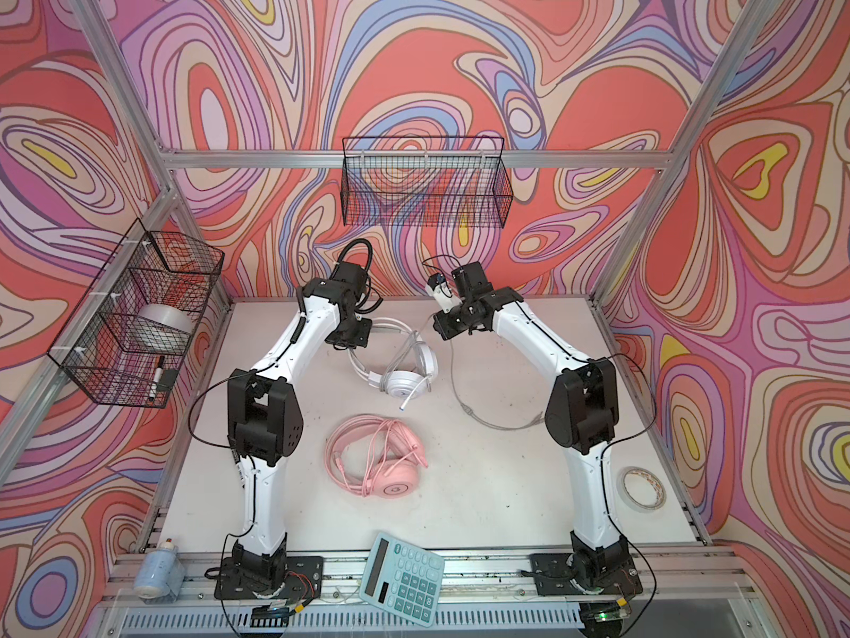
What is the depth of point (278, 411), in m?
0.531
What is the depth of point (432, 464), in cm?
90.0
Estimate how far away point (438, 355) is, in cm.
87.7
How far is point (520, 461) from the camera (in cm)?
90.5
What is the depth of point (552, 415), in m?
0.615
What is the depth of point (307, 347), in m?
0.599
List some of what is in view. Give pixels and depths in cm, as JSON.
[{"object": "pink headphones", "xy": [402, 456], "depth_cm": 77.6}, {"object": "grey tape roll", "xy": [162, 327], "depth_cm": 71.2}]
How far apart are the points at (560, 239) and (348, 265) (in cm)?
70.1
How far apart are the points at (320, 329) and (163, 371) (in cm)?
35.1
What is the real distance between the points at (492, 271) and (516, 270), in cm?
7.3
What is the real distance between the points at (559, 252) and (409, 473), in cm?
79.8
